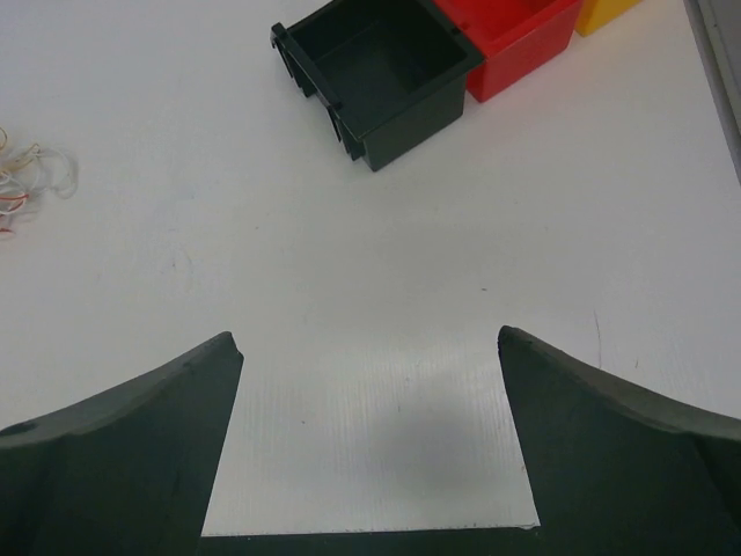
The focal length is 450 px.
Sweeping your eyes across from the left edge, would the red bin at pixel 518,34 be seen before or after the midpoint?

After

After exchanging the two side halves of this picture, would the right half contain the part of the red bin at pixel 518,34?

No

